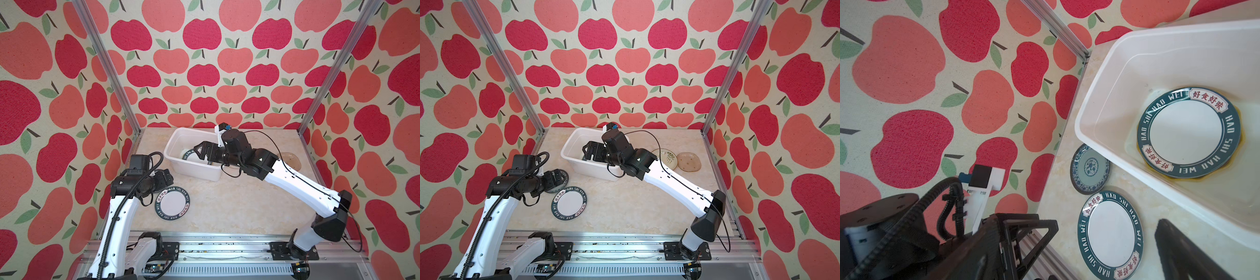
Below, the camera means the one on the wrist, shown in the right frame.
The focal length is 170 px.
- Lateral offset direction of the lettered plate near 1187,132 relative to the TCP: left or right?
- Right, no doubt.
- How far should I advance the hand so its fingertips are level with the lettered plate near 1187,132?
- That'd be 24.7 cm.
